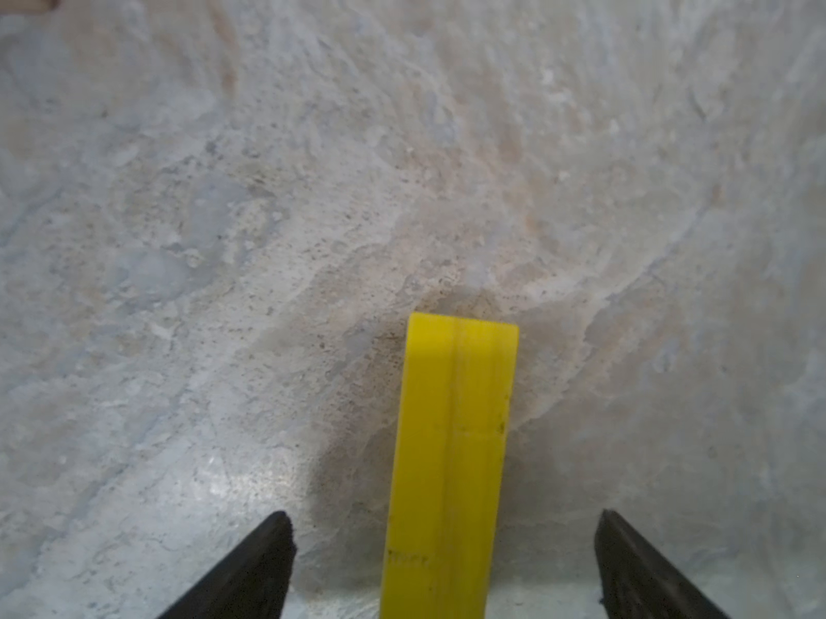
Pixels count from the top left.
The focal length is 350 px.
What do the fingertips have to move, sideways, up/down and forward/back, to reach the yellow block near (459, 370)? Right by 4 mm, up by 42 mm and forward by 8 mm.
